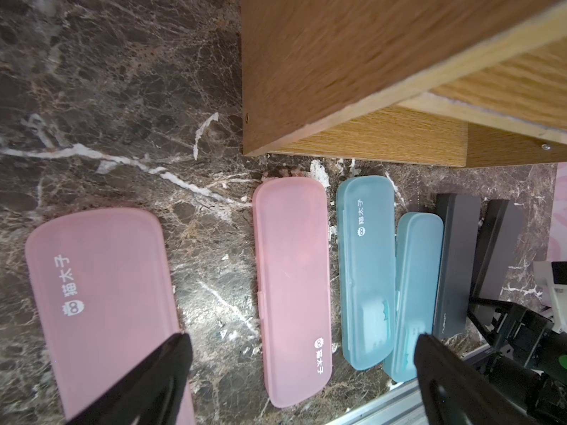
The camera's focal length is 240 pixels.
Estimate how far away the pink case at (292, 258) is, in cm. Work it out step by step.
Physical span ~ 21.6 cm
Opposite edges: (288, 177), (301, 401)
Span in the image = sqrt((301 - 288)**2 + (401 - 177)**2) = 224 px
Distance from the camera = focal length * physical span / span in the image = 240 * 21.6 / 224 = 23.1 cm
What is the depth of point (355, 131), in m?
0.246
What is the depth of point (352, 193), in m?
0.259
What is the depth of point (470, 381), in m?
0.071
